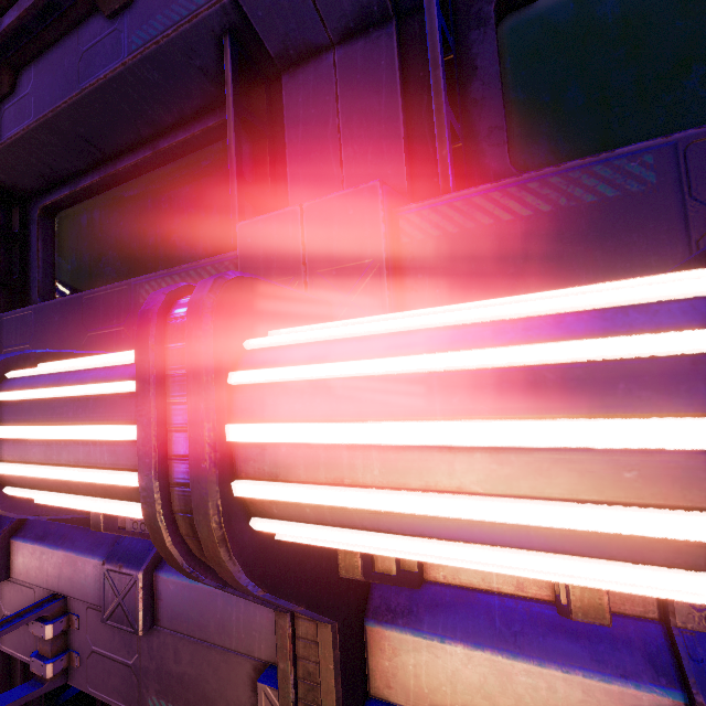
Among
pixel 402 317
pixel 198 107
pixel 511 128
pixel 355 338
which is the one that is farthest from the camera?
pixel 198 107

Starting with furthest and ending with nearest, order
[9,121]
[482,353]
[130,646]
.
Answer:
[9,121] → [130,646] → [482,353]

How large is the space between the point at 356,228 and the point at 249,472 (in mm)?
1195

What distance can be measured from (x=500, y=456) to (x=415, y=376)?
0.25 metres

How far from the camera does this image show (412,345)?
873mm

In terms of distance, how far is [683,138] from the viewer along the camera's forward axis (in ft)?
4.27

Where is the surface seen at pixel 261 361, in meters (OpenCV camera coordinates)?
(-0.27, 0.02, 1.06)

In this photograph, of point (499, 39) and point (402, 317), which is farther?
point (499, 39)

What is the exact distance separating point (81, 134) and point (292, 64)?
2.25 m

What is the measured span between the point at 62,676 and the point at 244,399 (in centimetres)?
340

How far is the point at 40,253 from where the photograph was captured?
413 centimetres

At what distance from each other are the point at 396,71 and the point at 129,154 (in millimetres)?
2779

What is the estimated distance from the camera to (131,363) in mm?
1362

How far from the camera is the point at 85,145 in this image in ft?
11.2

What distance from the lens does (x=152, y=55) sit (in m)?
2.64

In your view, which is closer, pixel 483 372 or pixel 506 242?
pixel 483 372

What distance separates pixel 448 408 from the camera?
79cm

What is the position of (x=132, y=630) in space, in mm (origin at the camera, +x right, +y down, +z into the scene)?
(-1408, 1774, 2258)

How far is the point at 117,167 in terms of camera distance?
3.55 metres

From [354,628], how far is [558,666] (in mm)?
842

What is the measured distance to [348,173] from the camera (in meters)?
2.34

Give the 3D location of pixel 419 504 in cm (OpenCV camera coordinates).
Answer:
(15, 35, 81)
